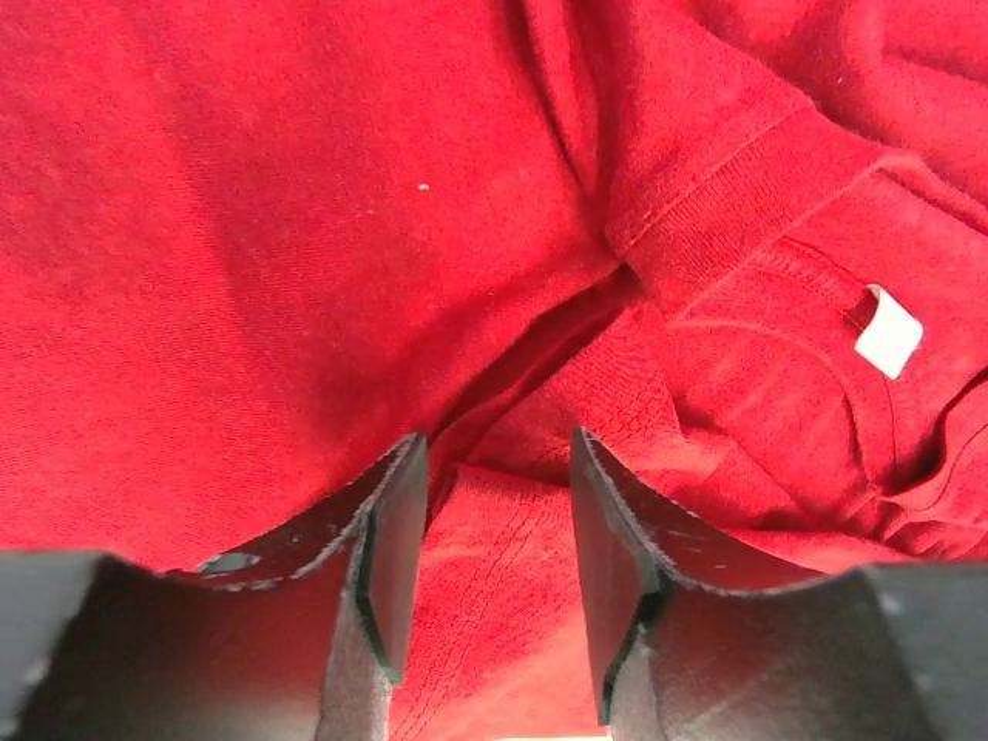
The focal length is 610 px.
How far must the jaws travel forward to reach the level of the cloth seen at <306, 232>?
Answer: ~2 cm
From the wrist camera, does the cloth seen at <306, 232> show up left or right of the gripper?
Answer: left
